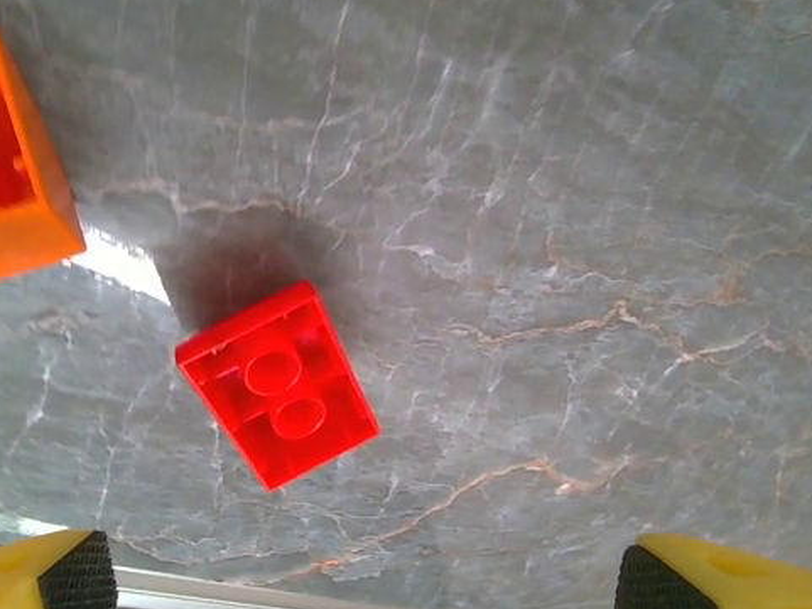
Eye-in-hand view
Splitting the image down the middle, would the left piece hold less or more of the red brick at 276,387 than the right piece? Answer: more
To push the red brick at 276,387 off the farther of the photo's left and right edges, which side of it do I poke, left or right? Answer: left
